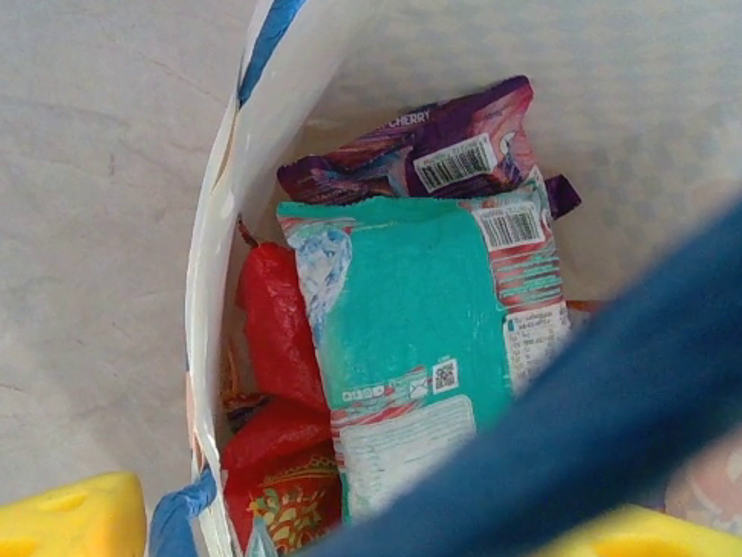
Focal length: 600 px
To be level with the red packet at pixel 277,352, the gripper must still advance 134 mm.
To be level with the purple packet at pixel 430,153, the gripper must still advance 208 mm.
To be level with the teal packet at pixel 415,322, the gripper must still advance 130 mm.
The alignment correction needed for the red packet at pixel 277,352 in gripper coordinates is 12 mm left and 59 mm down.
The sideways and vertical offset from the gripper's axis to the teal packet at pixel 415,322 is 41 mm right and 43 mm down.
